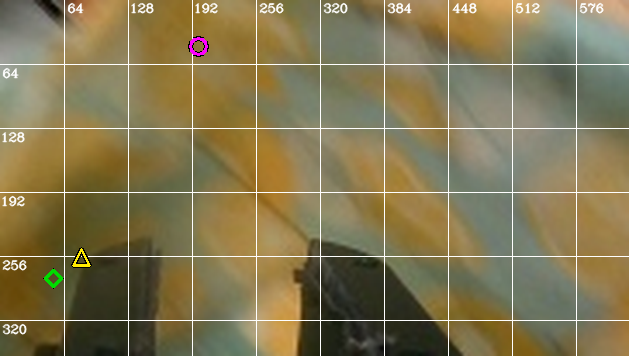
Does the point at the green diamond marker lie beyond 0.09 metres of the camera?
yes
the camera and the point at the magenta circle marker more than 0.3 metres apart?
no
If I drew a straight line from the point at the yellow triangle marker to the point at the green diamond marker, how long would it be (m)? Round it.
0.01 metres
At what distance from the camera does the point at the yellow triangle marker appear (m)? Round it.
0.23 metres
